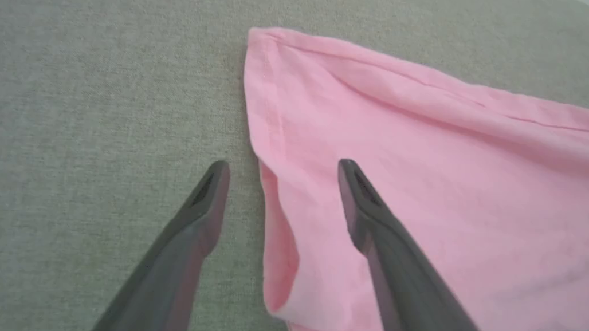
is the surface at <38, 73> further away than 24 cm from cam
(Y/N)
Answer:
N
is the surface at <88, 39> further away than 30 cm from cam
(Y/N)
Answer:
N
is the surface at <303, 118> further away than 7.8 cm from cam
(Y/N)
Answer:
Y
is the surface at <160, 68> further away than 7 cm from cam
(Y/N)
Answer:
Y
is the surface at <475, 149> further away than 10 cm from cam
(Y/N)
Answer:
Y
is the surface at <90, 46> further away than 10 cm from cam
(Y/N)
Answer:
Y
